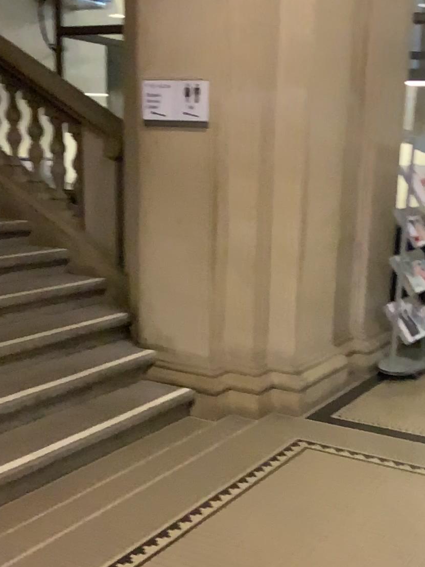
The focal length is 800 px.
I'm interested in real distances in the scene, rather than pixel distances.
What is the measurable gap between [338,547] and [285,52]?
2.63m

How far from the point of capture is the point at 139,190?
4608 mm

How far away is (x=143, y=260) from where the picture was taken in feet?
15.3

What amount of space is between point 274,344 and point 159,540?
5.89 feet

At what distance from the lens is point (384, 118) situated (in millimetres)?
4907

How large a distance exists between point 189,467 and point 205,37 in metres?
2.25

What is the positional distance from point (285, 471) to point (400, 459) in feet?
2.05

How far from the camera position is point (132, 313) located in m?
4.87

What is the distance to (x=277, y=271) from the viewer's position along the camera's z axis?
458 cm

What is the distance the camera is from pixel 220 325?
4.63m

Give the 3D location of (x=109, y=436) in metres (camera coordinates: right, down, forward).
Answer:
(-0.51, 0.76, 4.00)

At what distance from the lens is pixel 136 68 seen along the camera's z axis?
176 inches

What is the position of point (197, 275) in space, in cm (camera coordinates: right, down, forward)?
(-8, -4, 457)

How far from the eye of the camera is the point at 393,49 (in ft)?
16.0

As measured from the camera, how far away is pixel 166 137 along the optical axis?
4468 mm

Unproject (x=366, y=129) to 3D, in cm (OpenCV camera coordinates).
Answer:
(93, -93, 488)
